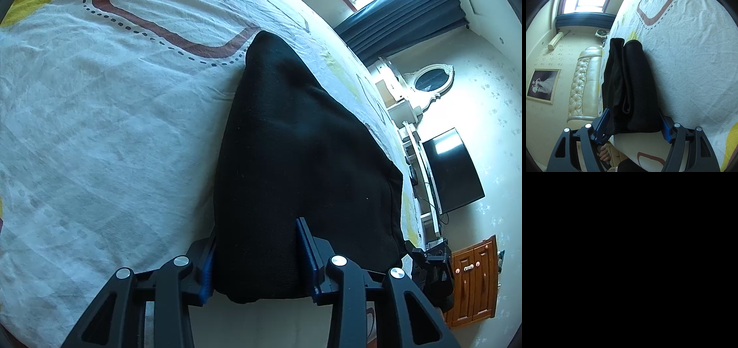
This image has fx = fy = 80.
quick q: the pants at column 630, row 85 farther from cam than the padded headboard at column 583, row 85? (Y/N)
N
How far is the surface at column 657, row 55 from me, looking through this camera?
around 12.0 centimetres
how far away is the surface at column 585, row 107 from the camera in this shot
around 106.5 centimetres
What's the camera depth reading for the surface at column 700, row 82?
around 5.9 centimetres
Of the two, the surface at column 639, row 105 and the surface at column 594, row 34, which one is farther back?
the surface at column 594, row 34
